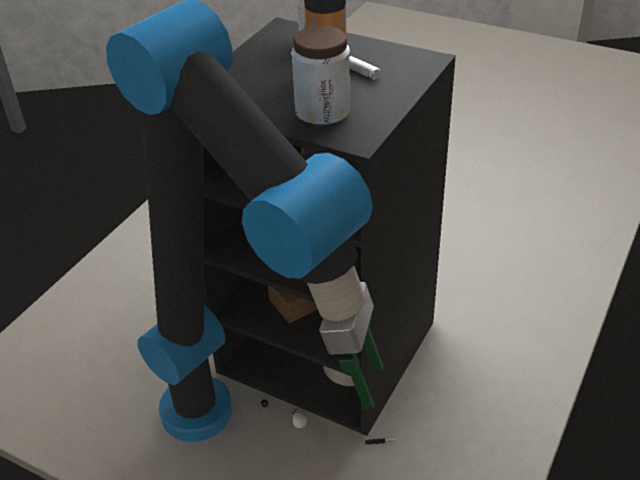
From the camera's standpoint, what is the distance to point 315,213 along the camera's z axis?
860mm

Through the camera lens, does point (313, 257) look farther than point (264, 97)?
No

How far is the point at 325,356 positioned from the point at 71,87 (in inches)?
121.56

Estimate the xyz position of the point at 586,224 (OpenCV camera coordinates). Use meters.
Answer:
(0.625, -0.036, 1.893)

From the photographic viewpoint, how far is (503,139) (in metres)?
2.173

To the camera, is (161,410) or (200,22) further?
(161,410)

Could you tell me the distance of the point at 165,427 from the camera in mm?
1473

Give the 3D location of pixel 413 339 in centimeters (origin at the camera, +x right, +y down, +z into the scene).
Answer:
(18.1, 19.2, 156.1)

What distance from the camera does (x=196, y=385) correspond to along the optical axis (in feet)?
4.627

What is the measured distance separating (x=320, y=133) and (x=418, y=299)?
502 millimetres

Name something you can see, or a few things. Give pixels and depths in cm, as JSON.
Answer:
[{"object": "jar", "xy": [321, 75], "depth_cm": 107.5}]

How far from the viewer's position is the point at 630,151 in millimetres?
2111

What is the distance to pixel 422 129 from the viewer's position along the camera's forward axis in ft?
4.043

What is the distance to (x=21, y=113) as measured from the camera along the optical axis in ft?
12.163

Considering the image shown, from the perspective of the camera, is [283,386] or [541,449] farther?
[283,386]

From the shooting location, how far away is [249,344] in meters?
1.627

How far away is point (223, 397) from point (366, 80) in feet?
2.132

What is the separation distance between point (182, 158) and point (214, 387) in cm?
61.3
